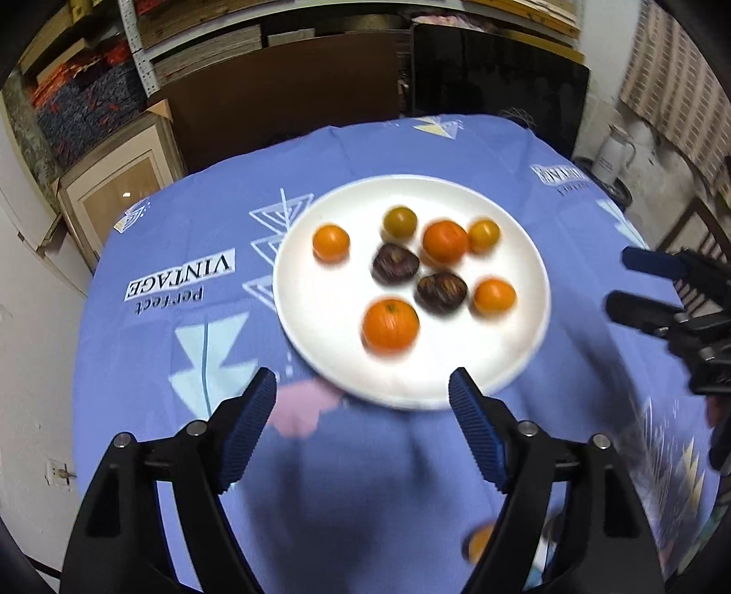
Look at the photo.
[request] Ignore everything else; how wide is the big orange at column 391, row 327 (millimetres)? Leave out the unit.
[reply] 44
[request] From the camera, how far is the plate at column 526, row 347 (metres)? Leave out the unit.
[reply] 0.193
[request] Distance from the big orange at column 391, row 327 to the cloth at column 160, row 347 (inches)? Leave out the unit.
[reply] 9.3
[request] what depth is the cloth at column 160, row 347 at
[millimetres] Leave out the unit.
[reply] 236
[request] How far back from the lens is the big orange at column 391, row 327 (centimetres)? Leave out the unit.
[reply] 20.0
